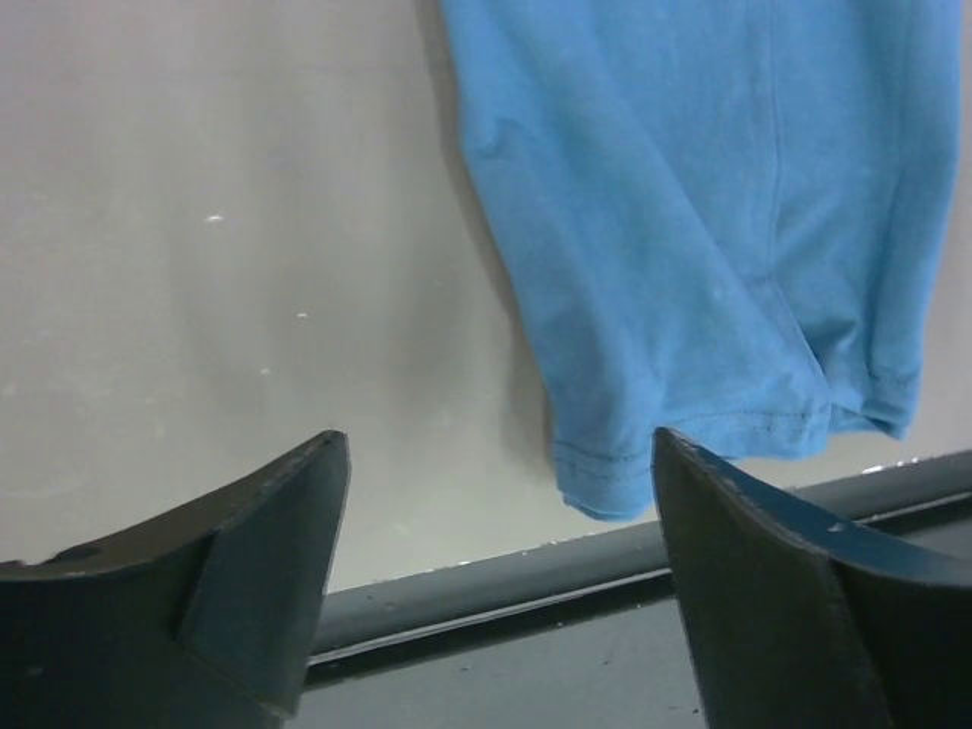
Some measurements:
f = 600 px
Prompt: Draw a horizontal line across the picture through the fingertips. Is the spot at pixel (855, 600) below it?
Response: yes

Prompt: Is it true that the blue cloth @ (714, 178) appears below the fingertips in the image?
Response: no

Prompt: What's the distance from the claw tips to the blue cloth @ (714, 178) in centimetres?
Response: 12.9

